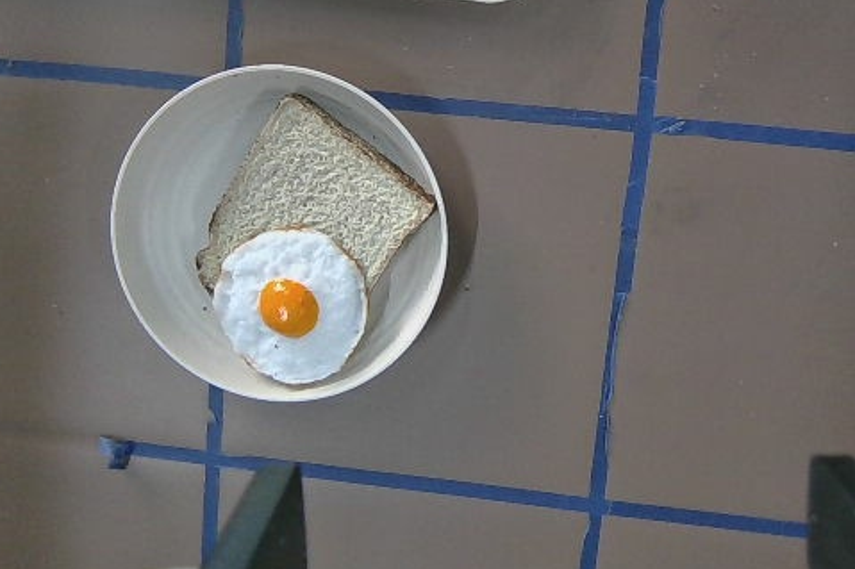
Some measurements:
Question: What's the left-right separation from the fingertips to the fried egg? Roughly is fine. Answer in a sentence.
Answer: It's 128 millimetres left.

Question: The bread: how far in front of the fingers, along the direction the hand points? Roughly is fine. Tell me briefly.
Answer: Roughly 325 millimetres.

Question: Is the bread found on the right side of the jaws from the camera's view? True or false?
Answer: False

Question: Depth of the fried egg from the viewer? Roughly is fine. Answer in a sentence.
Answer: The camera is 478 millimetres from the fried egg.

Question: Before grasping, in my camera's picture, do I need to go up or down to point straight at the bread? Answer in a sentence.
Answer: It has to go up to point at the bread.

